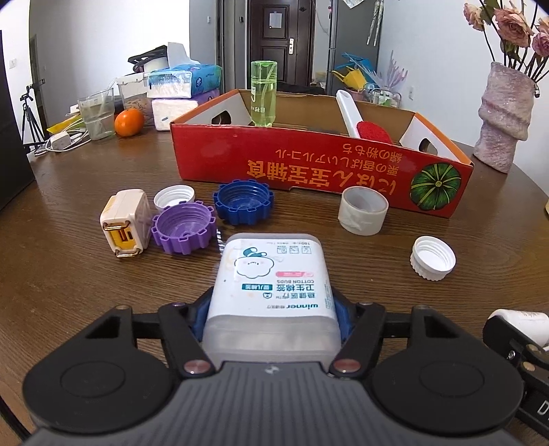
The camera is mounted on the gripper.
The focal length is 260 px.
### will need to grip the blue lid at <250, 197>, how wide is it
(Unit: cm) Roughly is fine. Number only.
5

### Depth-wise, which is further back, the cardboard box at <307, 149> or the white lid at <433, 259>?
cardboard box

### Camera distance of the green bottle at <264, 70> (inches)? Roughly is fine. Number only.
11

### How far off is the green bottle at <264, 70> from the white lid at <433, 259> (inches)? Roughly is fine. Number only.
11

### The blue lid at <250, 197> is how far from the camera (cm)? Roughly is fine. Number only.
25

